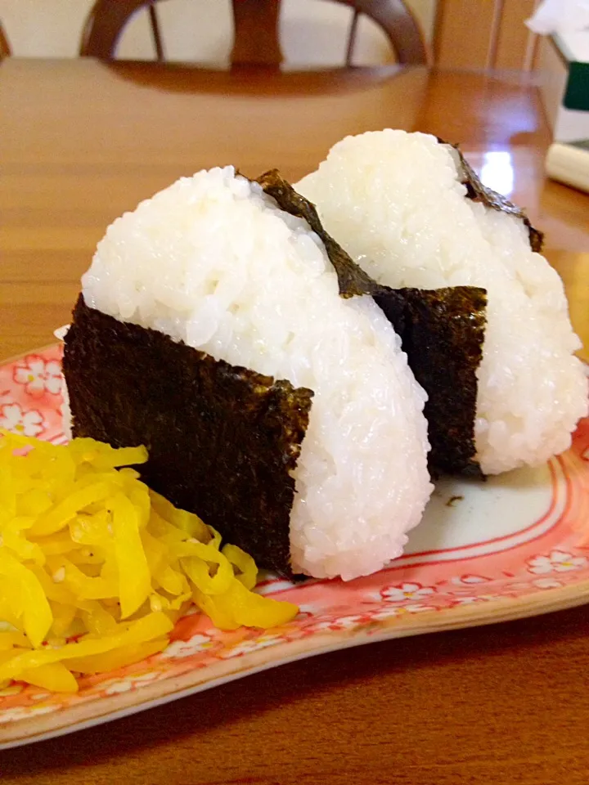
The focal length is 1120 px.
The object referred to as the rice ball wrapped in nori located at <274, 334> is roughly 8.3 cm long.
